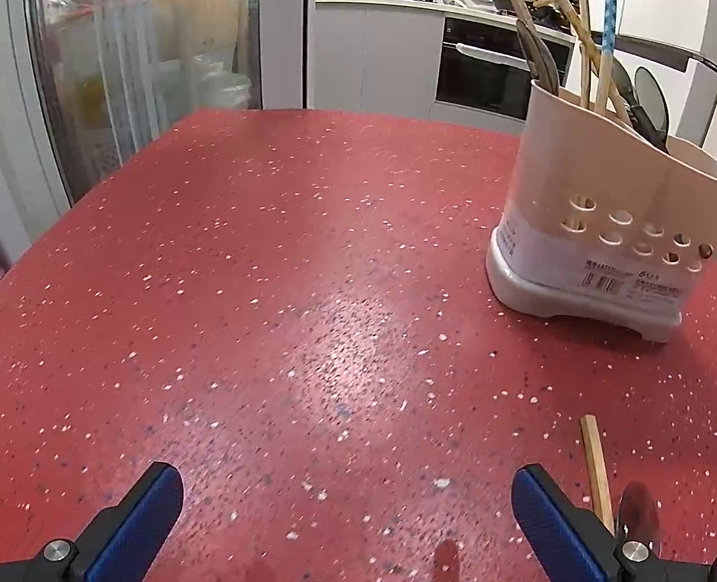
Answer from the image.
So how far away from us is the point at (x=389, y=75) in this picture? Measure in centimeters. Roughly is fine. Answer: 176 cm from the camera.
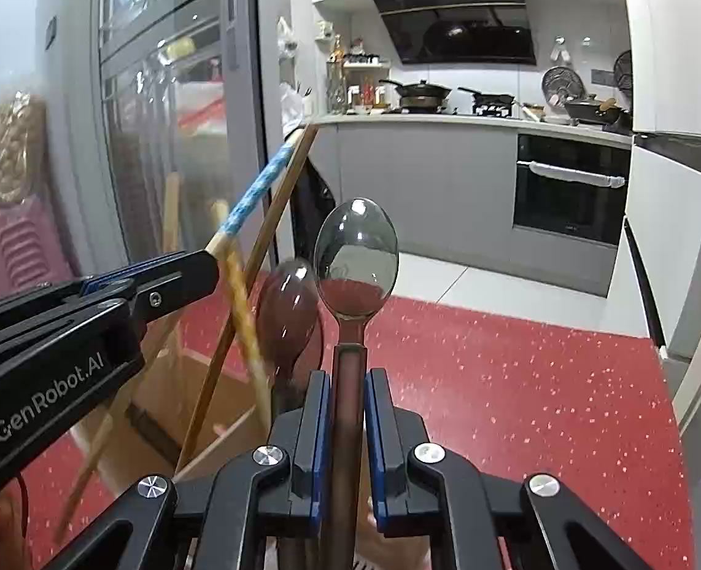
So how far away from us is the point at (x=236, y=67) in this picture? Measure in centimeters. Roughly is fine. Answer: 49 cm from the camera.
